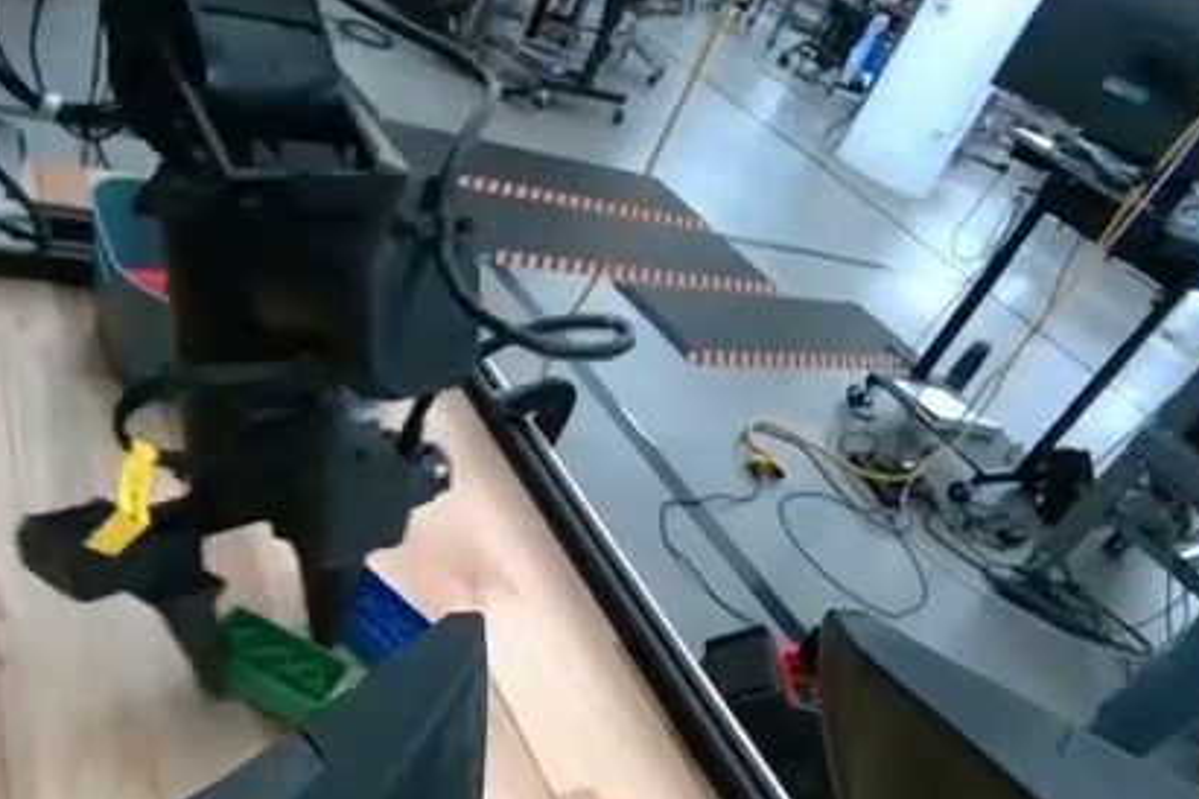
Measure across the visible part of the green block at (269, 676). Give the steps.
Real size ~ 3.7 cm
Endpoints: (255, 707), (291, 634)
Apparent size = sqrt((291 - 255)**2 + (707 - 634)**2) = 81 px
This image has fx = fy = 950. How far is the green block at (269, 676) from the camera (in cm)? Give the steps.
Depth = focal length * real size / apparent size = 950 * 3.7 / 81 = 43.4 cm
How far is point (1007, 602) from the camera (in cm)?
288.4
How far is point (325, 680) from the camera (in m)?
0.445
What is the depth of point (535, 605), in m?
0.567
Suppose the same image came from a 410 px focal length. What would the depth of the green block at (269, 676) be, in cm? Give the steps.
Depth = focal length * real size / apparent size = 410 * 3.7 / 81 = 18.7 cm
